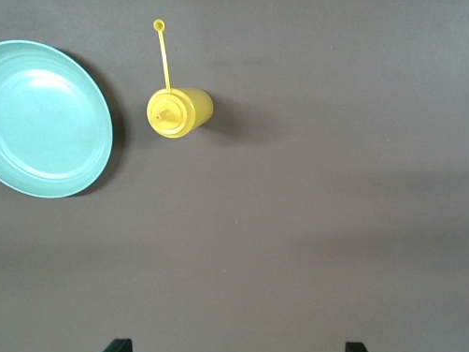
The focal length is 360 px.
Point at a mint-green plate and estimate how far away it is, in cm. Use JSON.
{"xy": [37, 122], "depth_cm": 48.7}
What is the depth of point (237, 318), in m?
0.59
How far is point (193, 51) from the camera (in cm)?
46.0
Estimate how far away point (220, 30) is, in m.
0.45
